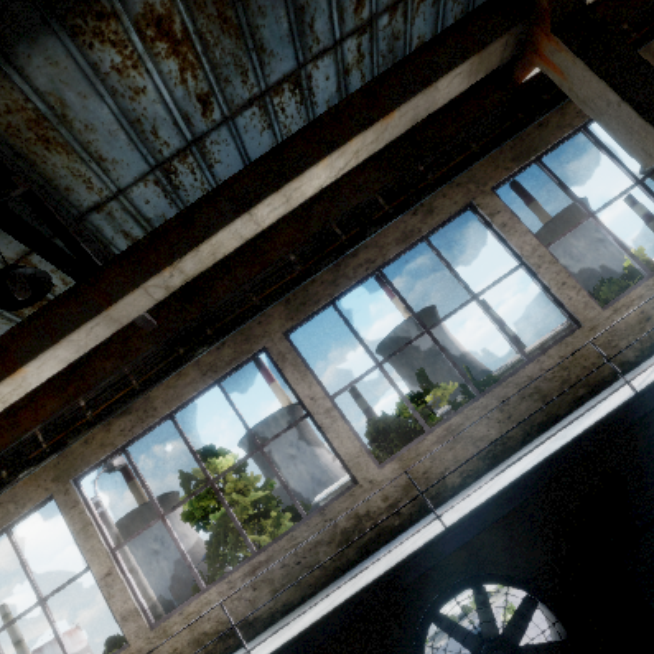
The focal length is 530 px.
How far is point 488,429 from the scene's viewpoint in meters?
7.67

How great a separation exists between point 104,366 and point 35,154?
12.6 ft

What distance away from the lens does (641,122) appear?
556cm

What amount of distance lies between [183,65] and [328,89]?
2.36 metres

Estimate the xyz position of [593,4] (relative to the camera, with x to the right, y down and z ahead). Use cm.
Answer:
(454, -544, 972)

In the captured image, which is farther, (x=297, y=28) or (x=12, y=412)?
(x=12, y=412)

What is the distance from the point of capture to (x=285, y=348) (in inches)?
329

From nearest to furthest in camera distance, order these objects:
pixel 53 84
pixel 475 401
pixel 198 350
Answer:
pixel 53 84 → pixel 475 401 → pixel 198 350

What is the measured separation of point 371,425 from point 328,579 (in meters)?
16.0

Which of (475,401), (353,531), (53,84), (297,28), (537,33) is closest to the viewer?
(53,84)

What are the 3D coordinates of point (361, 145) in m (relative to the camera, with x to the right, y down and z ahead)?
(0.37, -1.94, 5.99)

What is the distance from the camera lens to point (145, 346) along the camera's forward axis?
8.62 metres

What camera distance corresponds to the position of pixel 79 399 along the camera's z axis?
8364 millimetres

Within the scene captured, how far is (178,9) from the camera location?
551 centimetres

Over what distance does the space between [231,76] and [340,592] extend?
20.1 feet

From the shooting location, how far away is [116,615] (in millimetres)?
7350

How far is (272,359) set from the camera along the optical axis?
8407mm

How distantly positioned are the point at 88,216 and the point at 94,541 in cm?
480

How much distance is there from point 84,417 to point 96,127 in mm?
4520

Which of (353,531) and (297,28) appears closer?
(297,28)

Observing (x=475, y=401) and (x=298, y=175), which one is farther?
(x=475, y=401)

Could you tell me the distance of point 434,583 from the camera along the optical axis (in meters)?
7.08

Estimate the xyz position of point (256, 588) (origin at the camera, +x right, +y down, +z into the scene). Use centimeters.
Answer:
(-103, 382, 728)
